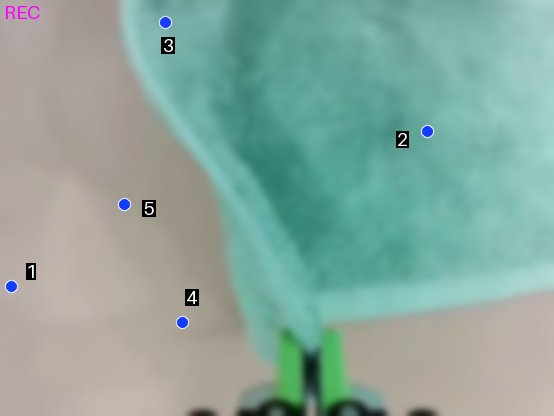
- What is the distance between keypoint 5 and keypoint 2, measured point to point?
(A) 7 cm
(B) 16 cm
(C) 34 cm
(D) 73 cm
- (B) 16 cm
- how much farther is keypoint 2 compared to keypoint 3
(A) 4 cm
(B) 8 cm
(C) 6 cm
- (A) 4 cm
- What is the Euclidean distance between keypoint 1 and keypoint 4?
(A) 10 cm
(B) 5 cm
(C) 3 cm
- (A) 10 cm
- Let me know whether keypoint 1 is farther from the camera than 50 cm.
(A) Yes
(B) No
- (B) No
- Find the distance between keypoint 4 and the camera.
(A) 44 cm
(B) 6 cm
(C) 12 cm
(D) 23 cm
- (D) 23 cm
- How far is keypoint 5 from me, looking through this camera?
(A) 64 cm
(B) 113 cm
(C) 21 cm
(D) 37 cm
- (C) 21 cm
